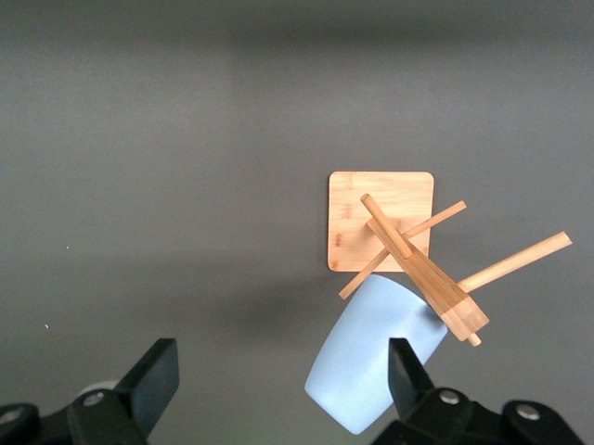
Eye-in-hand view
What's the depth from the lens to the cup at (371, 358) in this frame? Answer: 10.3 inches
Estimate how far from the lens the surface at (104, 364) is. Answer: 24.8 inches
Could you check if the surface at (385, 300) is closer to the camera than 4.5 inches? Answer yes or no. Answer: no
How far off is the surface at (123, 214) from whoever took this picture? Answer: 22.8 inches
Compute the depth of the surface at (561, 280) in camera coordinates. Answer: 23.1 inches
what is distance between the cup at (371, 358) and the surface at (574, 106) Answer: 20.9 inches
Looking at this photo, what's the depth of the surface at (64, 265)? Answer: 23.5 inches
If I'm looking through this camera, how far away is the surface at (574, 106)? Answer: 21.0 inches
